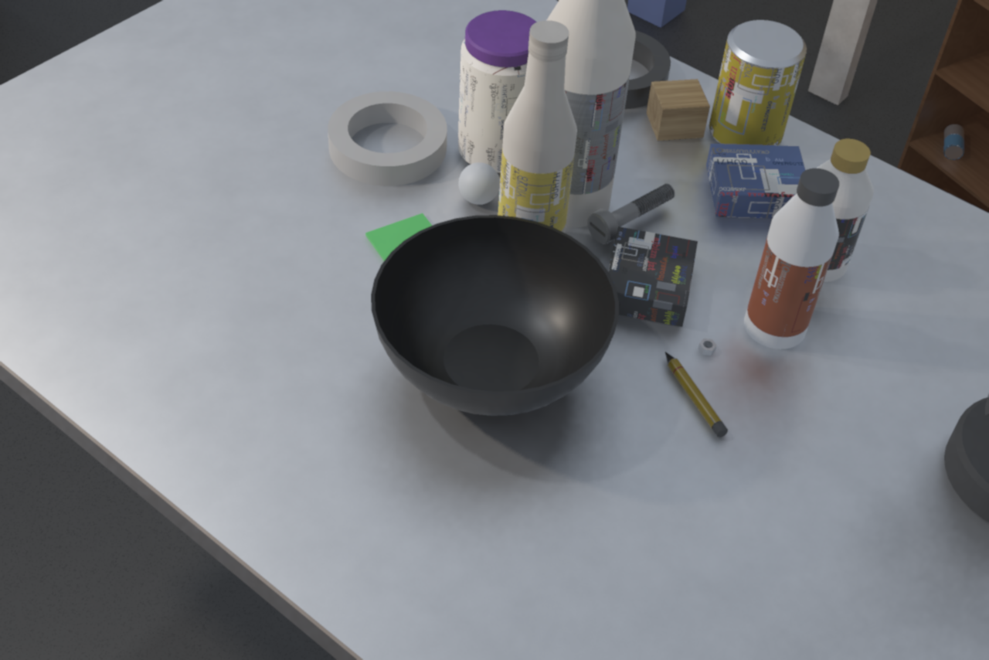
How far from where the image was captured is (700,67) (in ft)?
8.731

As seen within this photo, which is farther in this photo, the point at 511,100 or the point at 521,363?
the point at 511,100

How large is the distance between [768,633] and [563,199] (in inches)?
15.47

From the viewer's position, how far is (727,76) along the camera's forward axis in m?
1.194

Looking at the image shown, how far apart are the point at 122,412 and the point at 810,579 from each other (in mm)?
538

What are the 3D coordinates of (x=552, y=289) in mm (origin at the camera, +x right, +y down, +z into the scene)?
(48, -34, 1061)

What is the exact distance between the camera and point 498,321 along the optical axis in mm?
1067

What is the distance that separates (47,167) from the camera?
118.0 centimetres

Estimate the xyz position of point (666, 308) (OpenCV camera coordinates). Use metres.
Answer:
(0.145, -0.018, 1.067)

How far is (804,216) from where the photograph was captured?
97.3 centimetres

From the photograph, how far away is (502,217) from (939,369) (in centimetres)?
38.8

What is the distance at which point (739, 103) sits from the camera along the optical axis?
1.199 m

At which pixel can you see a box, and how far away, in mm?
(752, 178), 1173 mm

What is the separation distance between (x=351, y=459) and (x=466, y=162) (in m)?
0.365

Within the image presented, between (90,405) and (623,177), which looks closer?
(90,405)

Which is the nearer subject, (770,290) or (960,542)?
(960,542)

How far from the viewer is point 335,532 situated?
0.924 metres

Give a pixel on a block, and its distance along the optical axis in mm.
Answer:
(678,110), 1222 mm

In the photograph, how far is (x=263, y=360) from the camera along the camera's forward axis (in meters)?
1.032
